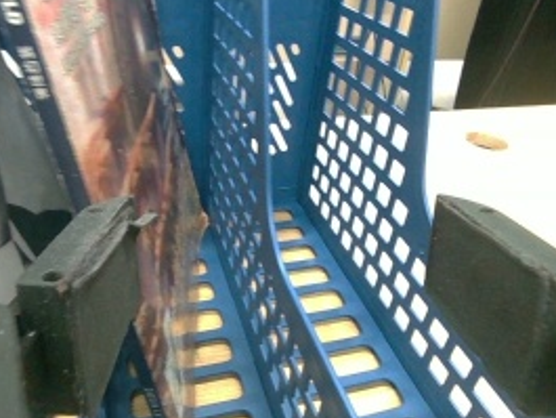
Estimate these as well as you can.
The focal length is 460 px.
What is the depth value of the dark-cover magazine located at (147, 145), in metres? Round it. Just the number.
0.20
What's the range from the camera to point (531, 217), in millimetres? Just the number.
426
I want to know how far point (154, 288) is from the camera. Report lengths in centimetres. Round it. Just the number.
18
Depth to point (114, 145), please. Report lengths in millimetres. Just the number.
145
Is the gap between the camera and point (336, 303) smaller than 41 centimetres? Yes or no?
Yes
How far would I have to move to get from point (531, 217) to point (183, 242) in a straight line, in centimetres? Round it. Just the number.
33
